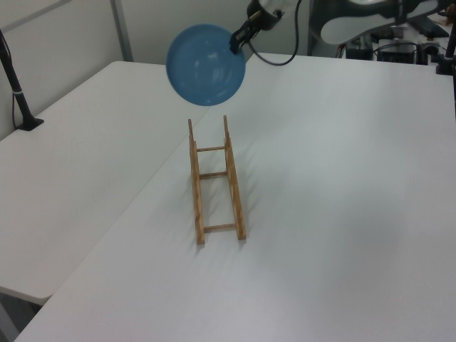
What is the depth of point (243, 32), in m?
0.972
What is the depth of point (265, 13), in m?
0.921
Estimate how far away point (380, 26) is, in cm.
81.8
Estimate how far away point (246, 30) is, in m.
0.972
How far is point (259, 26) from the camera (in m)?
0.950
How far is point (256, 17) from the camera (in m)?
0.936
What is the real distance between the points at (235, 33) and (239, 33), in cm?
0.8
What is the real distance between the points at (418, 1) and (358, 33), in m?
0.112
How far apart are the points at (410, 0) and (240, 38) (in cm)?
35.9
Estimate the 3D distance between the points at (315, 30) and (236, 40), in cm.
20.9
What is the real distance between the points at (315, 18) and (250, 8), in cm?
18.0
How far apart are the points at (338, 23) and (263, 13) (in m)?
0.187
